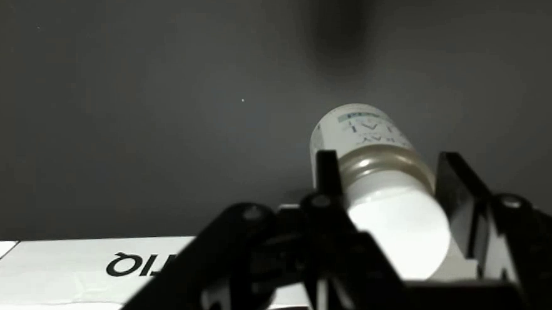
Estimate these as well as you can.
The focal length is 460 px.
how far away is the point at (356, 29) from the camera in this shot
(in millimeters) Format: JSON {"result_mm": 344}
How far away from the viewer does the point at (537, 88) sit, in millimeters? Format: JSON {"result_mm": 350}
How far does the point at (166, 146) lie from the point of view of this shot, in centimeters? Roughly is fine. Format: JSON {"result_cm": 40}
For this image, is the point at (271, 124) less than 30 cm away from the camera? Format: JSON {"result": false}
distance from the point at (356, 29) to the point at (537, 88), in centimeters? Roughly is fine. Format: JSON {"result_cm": 15}
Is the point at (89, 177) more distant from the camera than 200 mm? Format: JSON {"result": true}
